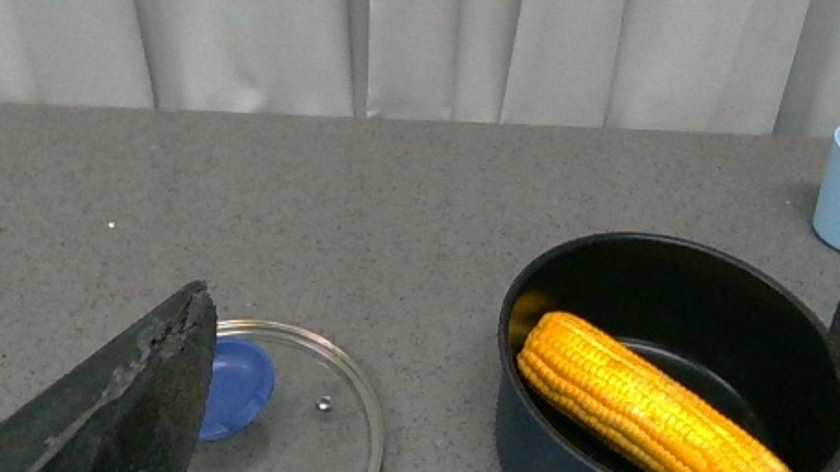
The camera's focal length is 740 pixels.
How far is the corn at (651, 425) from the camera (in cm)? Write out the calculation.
Physical size ≈ 4.5 cm
Endpoints: (628, 458), (680, 384)
Apparent size = √((680 − 628)² + (458 − 384)²) = 90 px
Depth = focal length × physical size / apparent size = 740 × 4.5 / 90 = 37.0 cm
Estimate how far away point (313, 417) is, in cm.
41.3
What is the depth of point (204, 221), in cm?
55.1
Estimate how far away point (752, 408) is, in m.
0.421
